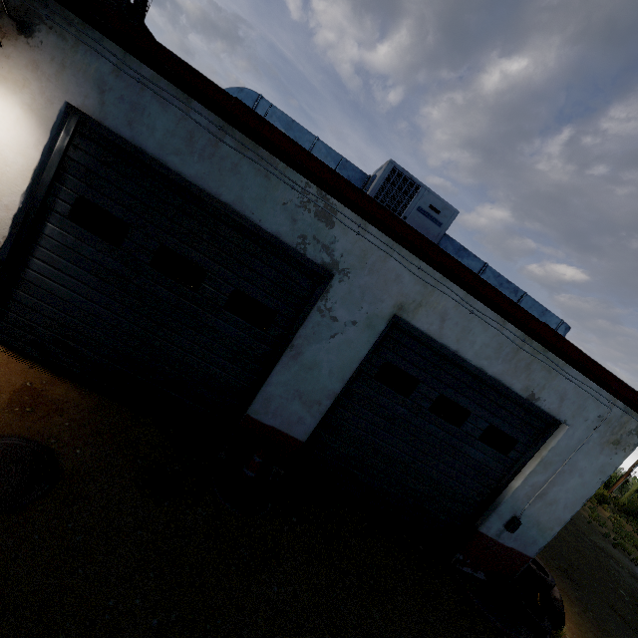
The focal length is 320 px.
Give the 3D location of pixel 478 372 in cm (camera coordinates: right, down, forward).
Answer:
(247, 83, 495)

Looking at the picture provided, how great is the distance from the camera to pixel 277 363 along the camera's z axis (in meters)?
4.59

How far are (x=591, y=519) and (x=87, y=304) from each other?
26.2 metres

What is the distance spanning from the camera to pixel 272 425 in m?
4.75

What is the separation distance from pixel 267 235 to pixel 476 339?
10.9 feet

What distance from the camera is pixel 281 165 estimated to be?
12.7 feet

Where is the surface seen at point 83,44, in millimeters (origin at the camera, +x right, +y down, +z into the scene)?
(-2528, -2944, 3420)

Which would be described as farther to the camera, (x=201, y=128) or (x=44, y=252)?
(x=44, y=252)

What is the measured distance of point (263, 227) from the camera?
404cm

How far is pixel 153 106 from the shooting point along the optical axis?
361 centimetres

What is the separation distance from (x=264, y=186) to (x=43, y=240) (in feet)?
9.43

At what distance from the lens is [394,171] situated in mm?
4910

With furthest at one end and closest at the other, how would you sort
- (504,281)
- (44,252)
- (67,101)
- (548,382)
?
1. (504,281)
2. (548,382)
3. (44,252)
4. (67,101)

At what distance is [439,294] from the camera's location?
4.46 m

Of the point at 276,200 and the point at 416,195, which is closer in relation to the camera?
the point at 276,200

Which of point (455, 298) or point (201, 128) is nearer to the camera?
point (201, 128)

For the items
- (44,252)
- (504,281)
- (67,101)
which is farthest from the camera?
(504,281)

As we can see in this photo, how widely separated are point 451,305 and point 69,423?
516 centimetres

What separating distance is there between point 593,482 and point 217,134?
8.02 metres

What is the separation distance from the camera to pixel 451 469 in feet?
17.8

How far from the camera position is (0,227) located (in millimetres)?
3787

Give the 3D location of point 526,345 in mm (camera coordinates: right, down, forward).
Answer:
(3113, 396, 4777)

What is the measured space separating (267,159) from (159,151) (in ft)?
4.09
